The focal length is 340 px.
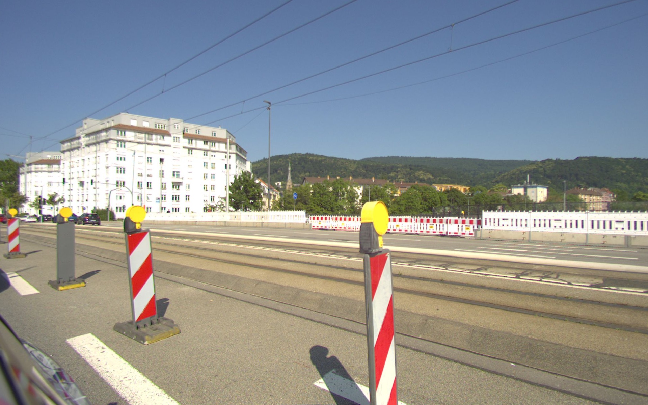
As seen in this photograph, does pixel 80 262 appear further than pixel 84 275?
Yes

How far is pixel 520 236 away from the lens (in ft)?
53.6

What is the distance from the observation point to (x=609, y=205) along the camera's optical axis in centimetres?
2059

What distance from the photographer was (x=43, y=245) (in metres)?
13.9

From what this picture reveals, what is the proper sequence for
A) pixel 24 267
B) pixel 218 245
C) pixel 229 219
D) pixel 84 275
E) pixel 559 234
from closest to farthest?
pixel 84 275
pixel 24 267
pixel 218 245
pixel 559 234
pixel 229 219

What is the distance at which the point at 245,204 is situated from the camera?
70338mm

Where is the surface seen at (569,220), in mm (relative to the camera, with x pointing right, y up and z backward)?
(11330, -826, -15257)

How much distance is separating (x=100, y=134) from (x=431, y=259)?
87621mm

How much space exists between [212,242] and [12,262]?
5895 millimetres

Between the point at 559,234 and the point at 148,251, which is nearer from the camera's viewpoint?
the point at 148,251

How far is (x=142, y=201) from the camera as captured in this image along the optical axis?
3037 inches

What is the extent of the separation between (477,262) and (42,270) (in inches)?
404

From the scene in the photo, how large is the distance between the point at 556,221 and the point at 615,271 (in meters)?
10.2

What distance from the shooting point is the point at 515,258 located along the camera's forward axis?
330 inches

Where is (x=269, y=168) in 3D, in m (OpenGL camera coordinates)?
(-5.03, 3.24, -34.37)

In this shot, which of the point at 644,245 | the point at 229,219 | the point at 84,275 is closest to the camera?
the point at 84,275

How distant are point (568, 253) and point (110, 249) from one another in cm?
1498

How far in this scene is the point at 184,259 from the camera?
8571 mm

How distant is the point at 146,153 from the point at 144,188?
7857 millimetres

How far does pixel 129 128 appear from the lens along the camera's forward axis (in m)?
77.7

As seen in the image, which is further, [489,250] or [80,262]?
[489,250]

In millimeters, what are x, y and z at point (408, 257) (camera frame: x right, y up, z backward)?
(2352, -1438, -8874)

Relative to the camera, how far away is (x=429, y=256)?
8860mm
